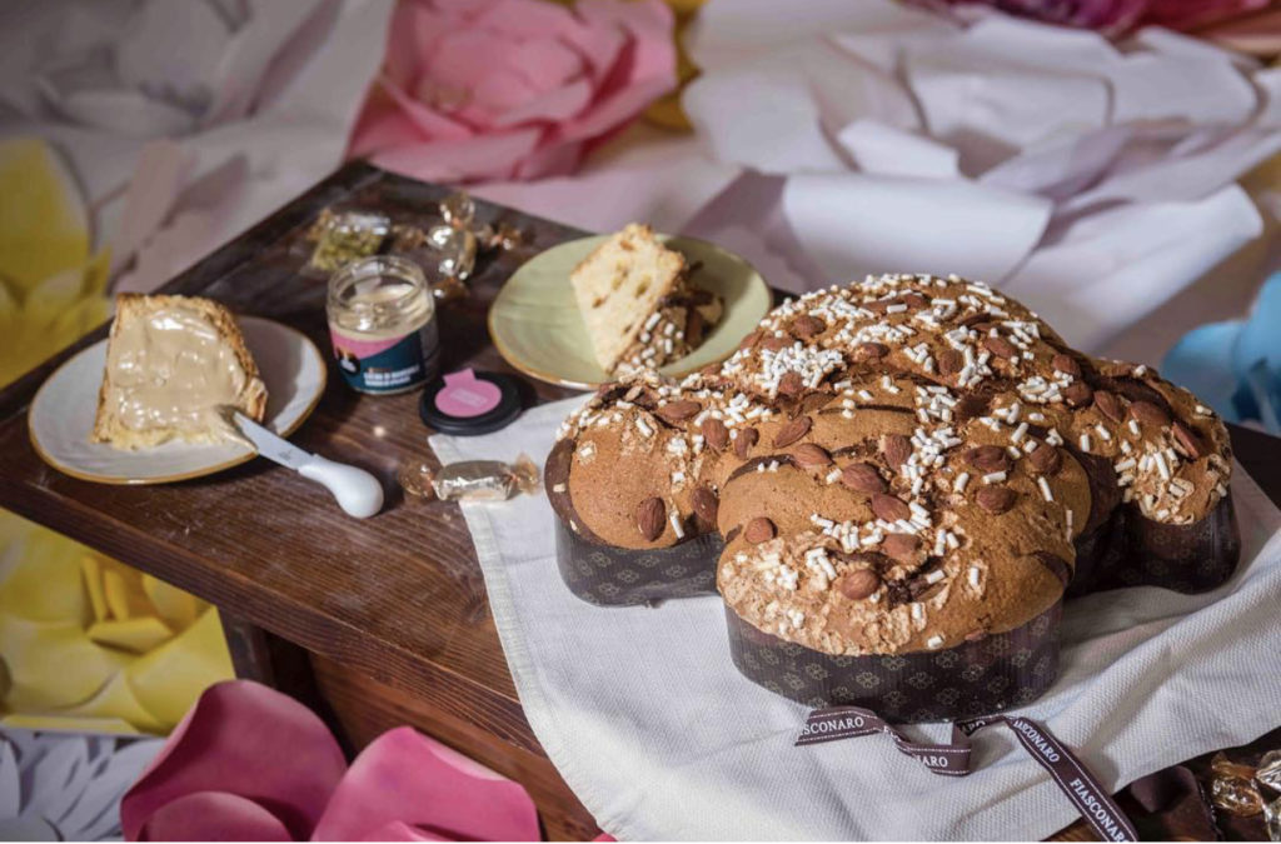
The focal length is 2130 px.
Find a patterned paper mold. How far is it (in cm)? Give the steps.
Location: (901, 475)
Edge pixels: (547, 470), (1229, 475)
Span in pixels = sqrt((1229 - 547)^2 + (475 - 470)^2) = 682 px
Physical span ≈ 31.1 cm
Depth = focal length * physical span / span in pixels = 2130 * 31.1 / 682 = 97.1 cm
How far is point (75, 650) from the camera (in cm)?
133.5
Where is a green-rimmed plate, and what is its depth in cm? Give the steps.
Location: (562, 329)
Edge pixels: (489, 326), (768, 294)
Span in pixels = sqrt((768 - 489)^2 + (326 - 294)^2) = 281 px
Physical span ≈ 15.9 cm
Depth = focal length * physical span / span in pixels = 2130 * 15.9 / 281 = 120.5 cm
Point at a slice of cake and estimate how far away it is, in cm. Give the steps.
Location: (174, 373)
Edge pixels: (98, 408), (244, 341)
Span in pixels = sqrt((244 - 98)^2 + (408 - 341)^2) = 161 px
Physical span ≈ 8.5 cm
Depth = focal length * physical span / span in pixels = 2130 * 8.5 / 161 = 112.5 cm
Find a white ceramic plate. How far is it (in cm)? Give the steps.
Location: (170, 460)
Edge pixels: (33, 442), (324, 375)
Span in pixels = sqrt((324 - 33)^2 + (442 - 375)^2) = 299 px
Physical span ≈ 16.1 cm
Depth = focal length * physical span / span in pixels = 2130 * 16.1 / 299 = 114.7 cm
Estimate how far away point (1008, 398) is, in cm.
96.3
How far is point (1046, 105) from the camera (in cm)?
144.3
